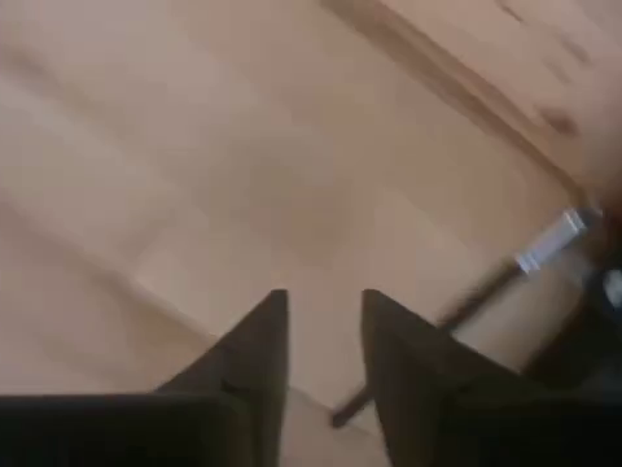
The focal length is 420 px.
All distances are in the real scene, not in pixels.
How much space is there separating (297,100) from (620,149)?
0.130 metres

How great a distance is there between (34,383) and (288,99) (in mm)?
161

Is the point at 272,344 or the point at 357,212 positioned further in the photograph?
the point at 357,212

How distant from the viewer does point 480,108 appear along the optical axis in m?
0.165

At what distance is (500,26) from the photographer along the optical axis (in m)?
0.159

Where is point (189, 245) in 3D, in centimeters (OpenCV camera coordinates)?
(-4.9, 0.5, 16.7)

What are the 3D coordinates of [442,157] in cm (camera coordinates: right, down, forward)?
(5.1, -3.0, 16.8)

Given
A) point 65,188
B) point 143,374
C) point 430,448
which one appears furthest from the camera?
point 143,374

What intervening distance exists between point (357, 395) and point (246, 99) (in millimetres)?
135

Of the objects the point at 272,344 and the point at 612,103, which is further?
the point at 612,103

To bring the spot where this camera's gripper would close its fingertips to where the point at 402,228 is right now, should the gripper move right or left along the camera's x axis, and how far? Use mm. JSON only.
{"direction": "right", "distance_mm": 32}

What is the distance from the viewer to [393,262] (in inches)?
6.96

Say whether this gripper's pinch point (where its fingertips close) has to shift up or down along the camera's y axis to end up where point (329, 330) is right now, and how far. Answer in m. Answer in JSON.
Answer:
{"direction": "down", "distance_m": 0.022}

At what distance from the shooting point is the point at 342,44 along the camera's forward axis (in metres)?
0.155

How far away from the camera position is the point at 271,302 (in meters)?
0.093

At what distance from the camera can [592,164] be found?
17.5 centimetres

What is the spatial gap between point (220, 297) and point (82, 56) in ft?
0.342

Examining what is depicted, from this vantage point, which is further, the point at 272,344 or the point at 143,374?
the point at 143,374

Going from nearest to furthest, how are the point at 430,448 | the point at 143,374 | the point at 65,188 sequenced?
the point at 430,448 < the point at 65,188 < the point at 143,374

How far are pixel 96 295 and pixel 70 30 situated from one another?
100 millimetres

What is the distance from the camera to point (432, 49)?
0.158 m

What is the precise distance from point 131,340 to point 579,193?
0.196m

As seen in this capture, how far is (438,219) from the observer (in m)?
0.174

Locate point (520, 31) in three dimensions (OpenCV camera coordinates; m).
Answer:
(0.077, -0.074, 0.160)

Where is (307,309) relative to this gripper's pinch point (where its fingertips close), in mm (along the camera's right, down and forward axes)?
(-6, 13, 69)

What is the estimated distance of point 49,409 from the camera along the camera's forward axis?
0.034 metres

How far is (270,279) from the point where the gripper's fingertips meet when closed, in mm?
68
